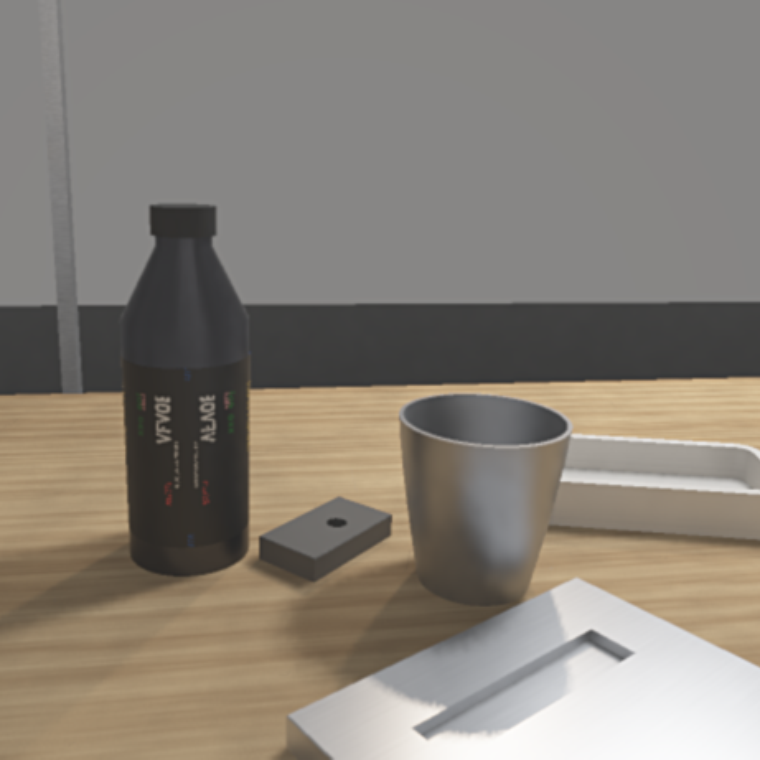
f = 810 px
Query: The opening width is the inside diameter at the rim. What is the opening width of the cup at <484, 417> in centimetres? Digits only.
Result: 7
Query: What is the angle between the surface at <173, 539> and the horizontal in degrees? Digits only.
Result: 90
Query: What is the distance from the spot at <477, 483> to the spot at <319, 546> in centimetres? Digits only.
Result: 9
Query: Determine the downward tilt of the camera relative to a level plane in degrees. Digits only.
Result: 16
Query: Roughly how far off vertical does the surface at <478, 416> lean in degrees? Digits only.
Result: 6
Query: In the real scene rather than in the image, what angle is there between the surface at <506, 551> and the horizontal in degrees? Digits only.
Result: 80
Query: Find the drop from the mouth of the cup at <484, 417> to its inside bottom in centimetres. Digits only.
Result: 8
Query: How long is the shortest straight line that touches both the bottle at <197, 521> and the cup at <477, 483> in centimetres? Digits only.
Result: 7
